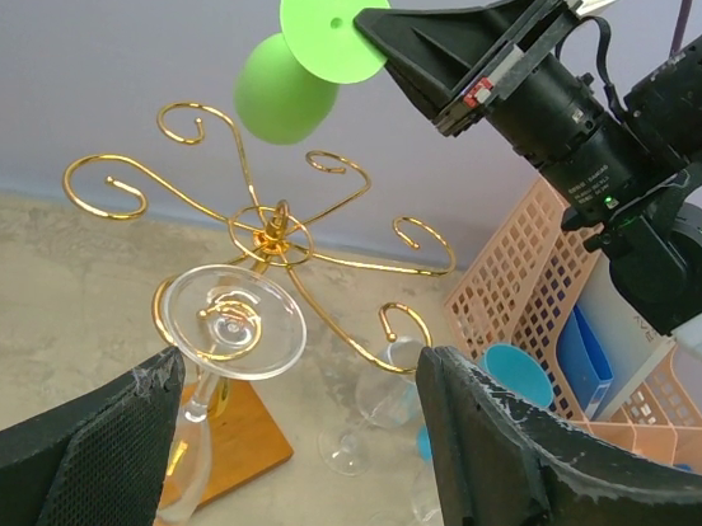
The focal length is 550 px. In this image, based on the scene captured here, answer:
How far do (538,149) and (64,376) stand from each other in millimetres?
509

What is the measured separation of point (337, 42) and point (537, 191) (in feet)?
1.54

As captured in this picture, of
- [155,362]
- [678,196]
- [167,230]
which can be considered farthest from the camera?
[167,230]

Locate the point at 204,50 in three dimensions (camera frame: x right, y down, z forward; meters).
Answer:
(-0.178, -0.257, 0.657)

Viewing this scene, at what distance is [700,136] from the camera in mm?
311

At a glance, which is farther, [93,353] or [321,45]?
[93,353]

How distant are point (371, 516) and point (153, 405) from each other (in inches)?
20.95

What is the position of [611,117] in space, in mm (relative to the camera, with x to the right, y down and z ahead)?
(164, -92, 345)

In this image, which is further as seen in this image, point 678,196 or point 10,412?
point 10,412

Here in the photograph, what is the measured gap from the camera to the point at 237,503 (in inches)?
21.33

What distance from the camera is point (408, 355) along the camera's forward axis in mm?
541

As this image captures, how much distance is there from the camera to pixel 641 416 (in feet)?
2.68

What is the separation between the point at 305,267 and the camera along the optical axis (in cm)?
83.4

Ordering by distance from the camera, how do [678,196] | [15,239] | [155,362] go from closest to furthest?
[155,362]
[678,196]
[15,239]

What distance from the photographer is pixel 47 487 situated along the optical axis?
7.8cm

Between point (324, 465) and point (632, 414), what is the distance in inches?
19.75

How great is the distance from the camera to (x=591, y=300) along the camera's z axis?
0.73 m

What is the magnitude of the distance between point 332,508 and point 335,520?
12 millimetres

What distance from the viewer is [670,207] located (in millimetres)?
329

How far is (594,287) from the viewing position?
28.55 inches

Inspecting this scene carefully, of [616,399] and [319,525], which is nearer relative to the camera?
[319,525]

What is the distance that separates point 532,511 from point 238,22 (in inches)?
26.23

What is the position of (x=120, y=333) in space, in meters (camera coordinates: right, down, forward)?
(-0.267, 0.082, 0.626)
